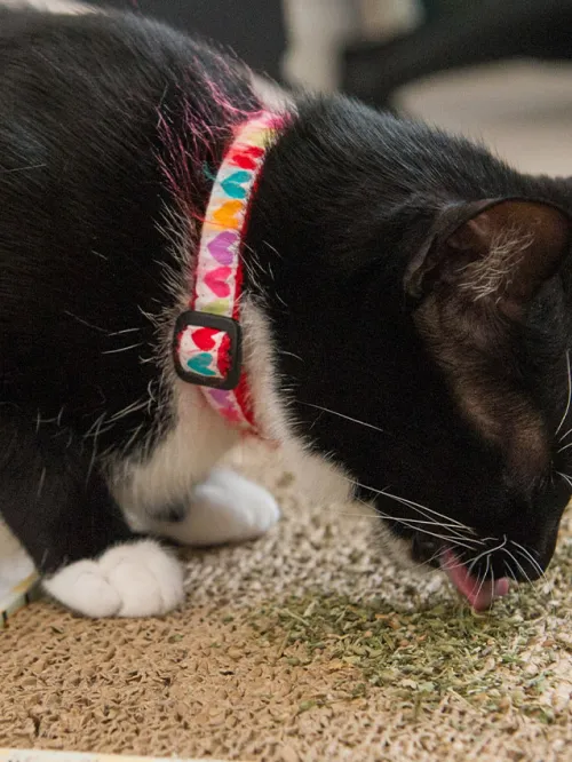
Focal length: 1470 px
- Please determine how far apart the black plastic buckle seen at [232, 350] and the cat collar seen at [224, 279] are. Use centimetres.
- ~1.8 cm
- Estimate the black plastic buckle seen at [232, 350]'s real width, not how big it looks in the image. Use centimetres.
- About 1.8 cm.
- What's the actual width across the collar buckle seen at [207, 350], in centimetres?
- That'd be about 1.8 cm.
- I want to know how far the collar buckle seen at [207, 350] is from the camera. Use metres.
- 0.359 m from the camera.
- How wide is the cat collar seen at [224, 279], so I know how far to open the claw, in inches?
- Just about 0.4 in.
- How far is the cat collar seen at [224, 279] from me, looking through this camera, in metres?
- Roughly 0.360 m from the viewpoint.
